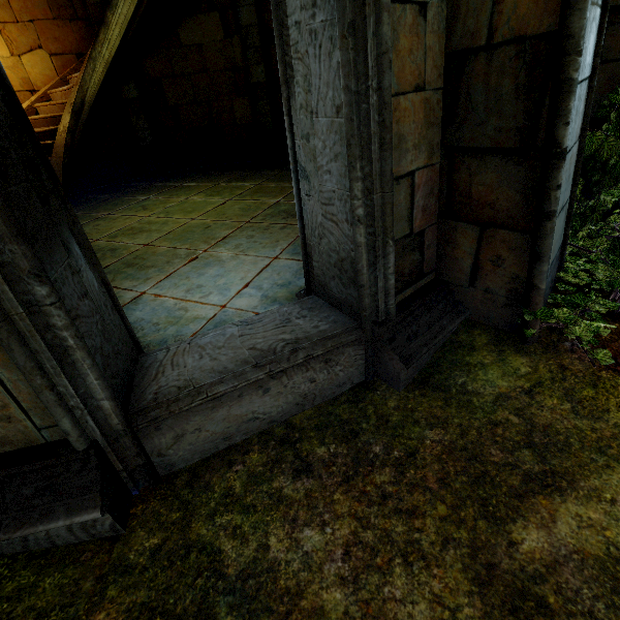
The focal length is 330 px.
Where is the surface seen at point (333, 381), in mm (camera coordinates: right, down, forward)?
(173, 538, 2508)

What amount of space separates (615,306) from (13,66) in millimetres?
11138

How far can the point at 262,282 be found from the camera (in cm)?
367

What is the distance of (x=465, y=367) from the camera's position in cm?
247

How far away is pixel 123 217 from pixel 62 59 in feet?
15.5

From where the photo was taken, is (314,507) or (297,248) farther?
(297,248)

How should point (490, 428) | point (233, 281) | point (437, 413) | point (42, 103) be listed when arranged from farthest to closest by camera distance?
point (42, 103), point (233, 281), point (437, 413), point (490, 428)

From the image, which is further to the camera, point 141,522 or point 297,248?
point 297,248

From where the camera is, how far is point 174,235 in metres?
5.23

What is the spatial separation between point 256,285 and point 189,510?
220cm

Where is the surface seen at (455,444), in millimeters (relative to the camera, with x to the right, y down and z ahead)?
(896, 831, 2074)

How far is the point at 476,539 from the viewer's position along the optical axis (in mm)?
1674

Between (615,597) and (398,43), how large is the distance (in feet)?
9.12

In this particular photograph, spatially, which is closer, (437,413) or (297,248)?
(437,413)

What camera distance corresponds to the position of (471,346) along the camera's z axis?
259 cm

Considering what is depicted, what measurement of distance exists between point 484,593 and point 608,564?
0.56 meters

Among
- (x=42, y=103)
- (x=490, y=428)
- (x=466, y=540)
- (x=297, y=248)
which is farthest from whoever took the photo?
(x=42, y=103)

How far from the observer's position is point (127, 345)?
224 cm

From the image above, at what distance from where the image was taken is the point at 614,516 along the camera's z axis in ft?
5.34

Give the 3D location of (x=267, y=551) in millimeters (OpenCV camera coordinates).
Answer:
(-227, 1266, 1770)

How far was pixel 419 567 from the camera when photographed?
63.8 inches

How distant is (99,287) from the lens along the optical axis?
2.02 meters

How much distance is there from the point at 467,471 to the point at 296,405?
1.16 meters
